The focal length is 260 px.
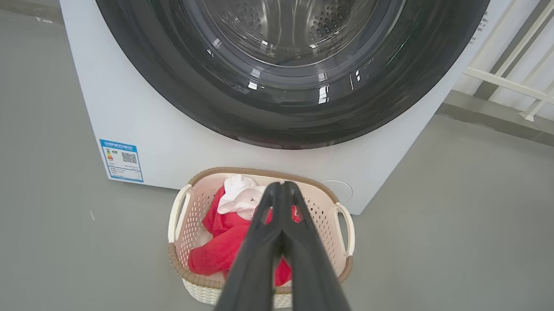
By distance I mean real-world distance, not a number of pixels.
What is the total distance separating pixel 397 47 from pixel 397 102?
0.268 ft

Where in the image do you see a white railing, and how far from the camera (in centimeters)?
(550, 66), 119.9 centimeters

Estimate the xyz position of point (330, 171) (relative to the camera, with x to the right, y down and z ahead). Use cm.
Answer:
(11.4, 3.4, 53.5)

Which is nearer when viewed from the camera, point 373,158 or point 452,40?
point 452,40

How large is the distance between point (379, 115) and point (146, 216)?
18.93 inches

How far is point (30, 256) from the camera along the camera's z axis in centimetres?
41.4

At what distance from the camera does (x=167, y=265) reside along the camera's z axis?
1.534ft

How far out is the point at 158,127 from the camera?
47.5 cm

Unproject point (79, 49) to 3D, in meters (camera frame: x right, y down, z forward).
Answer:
(-0.289, -0.156, 0.382)

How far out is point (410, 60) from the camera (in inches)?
14.86

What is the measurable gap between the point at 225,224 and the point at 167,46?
29.6 centimetres

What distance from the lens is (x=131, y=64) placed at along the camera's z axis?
402 mm

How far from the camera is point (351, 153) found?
0.495m

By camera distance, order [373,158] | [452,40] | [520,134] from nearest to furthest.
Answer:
[452,40] → [373,158] → [520,134]

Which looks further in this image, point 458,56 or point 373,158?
point 373,158

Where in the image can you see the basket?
(344, 234)

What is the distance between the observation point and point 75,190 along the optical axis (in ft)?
1.685

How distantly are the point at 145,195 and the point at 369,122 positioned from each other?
1.550ft

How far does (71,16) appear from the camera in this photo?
35.0cm
